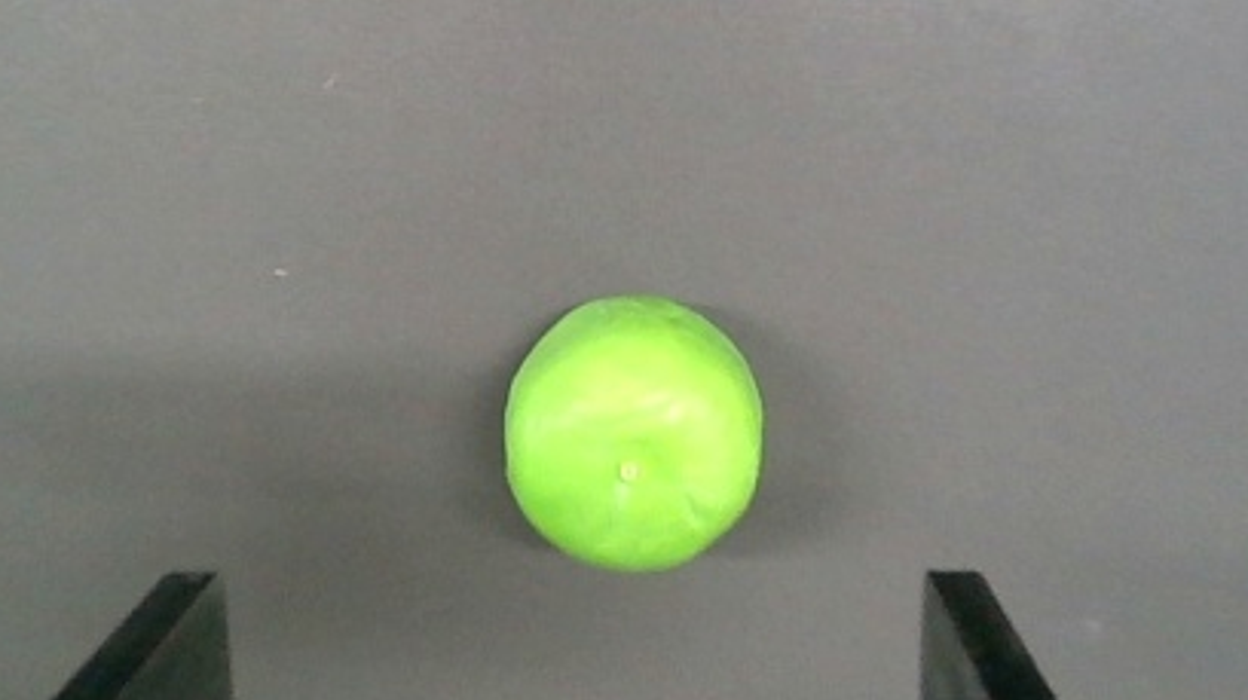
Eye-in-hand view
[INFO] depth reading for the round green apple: 320 millimeters
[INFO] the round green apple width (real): 72 millimeters
